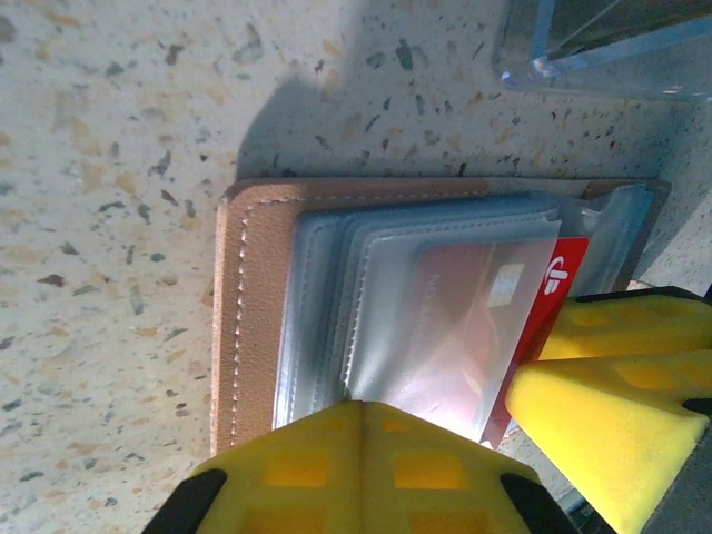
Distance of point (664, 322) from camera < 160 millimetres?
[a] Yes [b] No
a
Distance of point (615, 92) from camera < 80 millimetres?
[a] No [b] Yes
a
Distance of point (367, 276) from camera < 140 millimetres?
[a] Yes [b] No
a
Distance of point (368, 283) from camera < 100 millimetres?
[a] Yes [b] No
a
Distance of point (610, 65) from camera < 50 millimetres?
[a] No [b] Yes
a
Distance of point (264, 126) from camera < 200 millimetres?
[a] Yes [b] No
a
